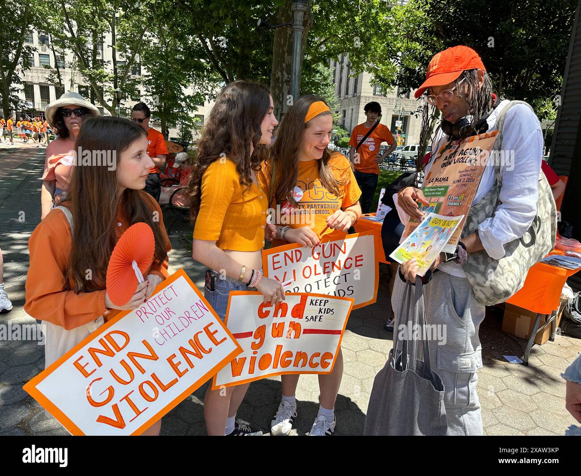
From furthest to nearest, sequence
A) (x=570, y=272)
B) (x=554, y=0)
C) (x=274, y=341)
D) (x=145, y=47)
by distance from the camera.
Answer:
1. (x=145, y=47)
2. (x=554, y=0)
3. (x=570, y=272)
4. (x=274, y=341)

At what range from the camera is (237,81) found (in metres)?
2.02

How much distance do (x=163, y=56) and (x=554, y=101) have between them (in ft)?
51.9

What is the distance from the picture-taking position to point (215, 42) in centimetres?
1401

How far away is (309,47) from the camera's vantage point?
15.3 metres

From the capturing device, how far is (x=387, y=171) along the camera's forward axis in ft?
74.7

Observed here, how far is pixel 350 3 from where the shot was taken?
12820 millimetres

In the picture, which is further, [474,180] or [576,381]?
[474,180]

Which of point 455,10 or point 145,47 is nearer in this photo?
point 455,10

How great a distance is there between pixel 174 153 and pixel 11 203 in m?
4.08

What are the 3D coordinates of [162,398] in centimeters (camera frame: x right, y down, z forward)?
(-54, 68, 168)

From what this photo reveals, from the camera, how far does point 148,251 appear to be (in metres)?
1.51

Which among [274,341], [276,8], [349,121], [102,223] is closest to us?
[102,223]

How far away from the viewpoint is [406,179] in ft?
7.42

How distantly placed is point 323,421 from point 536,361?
2.31 meters

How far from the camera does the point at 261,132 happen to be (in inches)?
76.2

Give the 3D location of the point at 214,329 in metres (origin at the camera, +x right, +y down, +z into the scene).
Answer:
(-0.35, 0.42, 1.82)

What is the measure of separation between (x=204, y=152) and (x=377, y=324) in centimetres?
303

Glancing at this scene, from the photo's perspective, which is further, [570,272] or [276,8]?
[276,8]

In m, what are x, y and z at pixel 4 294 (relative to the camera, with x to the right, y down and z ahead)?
(-2.79, 0.55, 3.87)

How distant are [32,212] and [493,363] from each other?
8631 millimetres

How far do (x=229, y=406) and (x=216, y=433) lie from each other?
0.19 metres

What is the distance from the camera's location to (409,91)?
10852mm
